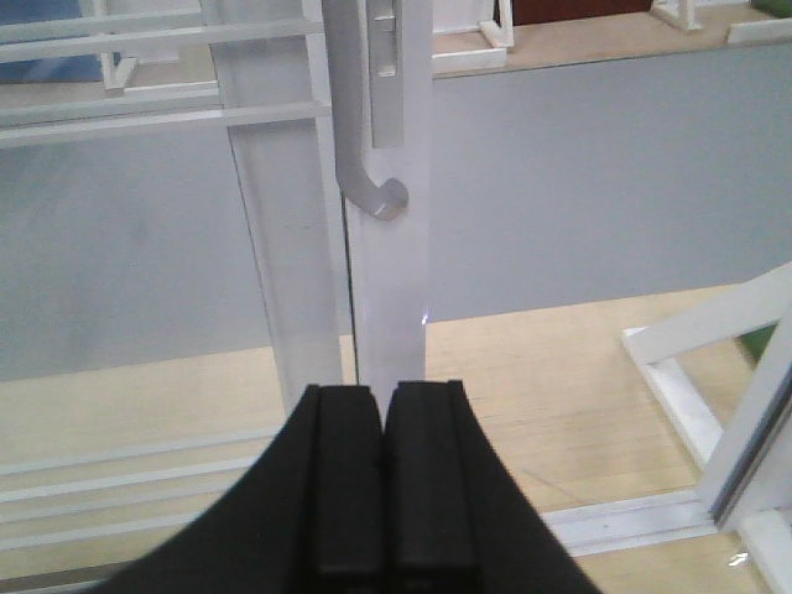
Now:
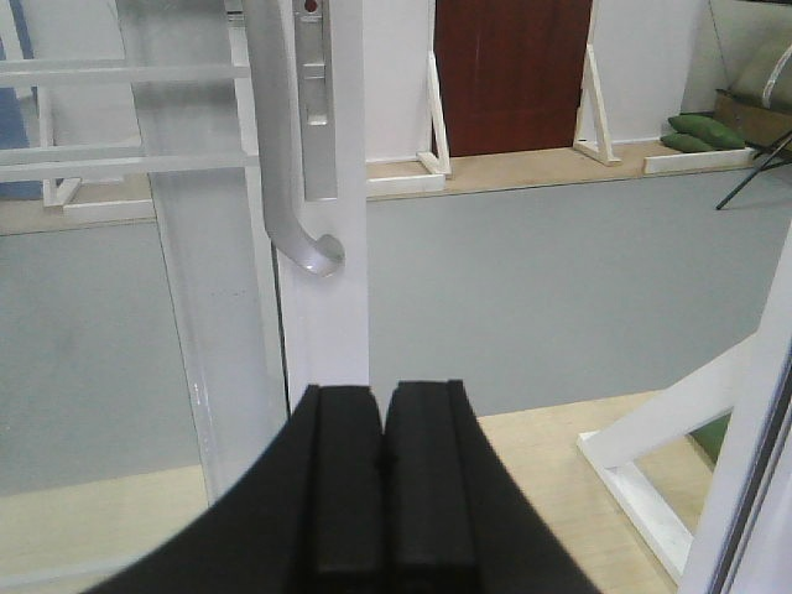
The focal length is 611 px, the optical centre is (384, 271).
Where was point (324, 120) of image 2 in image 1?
[393, 71]
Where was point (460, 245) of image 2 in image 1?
[520, 129]
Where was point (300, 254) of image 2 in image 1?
[367, 203]
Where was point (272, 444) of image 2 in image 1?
on the gripper
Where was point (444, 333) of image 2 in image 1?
[498, 223]
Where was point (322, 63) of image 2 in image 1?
[392, 16]
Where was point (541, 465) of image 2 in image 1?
[583, 357]
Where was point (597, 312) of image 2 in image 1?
[656, 204]
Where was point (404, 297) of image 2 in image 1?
[458, 185]
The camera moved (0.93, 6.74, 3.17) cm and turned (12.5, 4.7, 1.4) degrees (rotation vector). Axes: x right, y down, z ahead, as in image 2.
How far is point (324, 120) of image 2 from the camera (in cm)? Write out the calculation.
Same point in image 1: (393, 71)
Lens distortion: small
Corrected for the turn = (393, 71) rotated by (-12.5, -4.7, -1.4) degrees = (340, 211)
Shift in y = 211 - 120 = 91 px
Pixels from centre = 211 - 271 = -60 px
Depth = (focal length * move down - pixels from centre * move ahead) / shift = (611 * 6.74 - (-60) * 3.17) / 91 = (4118.14 - (-190.2)) / 91 = 4308.34 / 91 = 47.3 cm
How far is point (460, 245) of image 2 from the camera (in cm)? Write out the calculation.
Same point in image 1: (520, 129)
Lens distortion: small
Corrected for the turn = (520, 129) rotated by (-12.5, -4.7, -1.4) degrees = (463, 263)
Shift in y = 263 - 245 = 18 px
Pixels from centre = 263 - 271 = -8 px
Depth = (focal length * move down - pixels from centre * move ahead) / shift = (611 * 6.74 - (-8) * 3.17) / 18 = (4118.14 - (-25.36)) / 18 = 4143.5 / 18 = 230.2 cm
